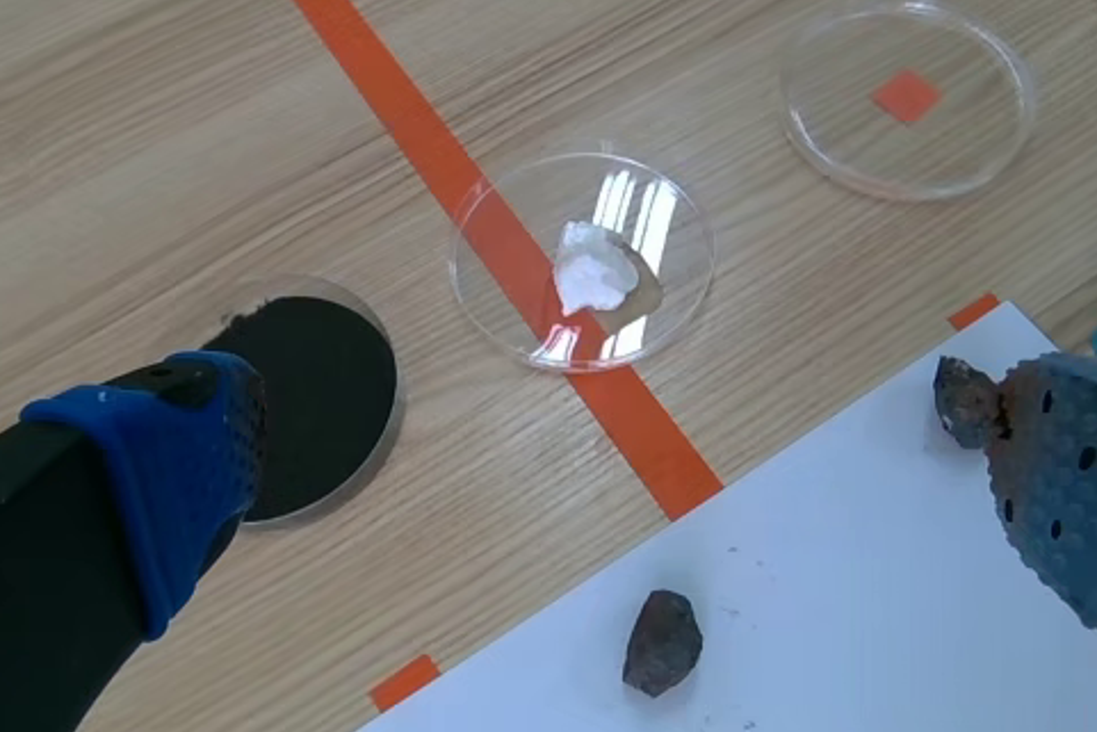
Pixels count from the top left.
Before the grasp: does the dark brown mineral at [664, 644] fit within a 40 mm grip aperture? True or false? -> true
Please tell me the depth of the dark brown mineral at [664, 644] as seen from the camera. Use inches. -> The depth is 9.3 in.
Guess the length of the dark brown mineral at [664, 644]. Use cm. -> I make the dark brown mineral at [664, 644] about 2.7 cm.
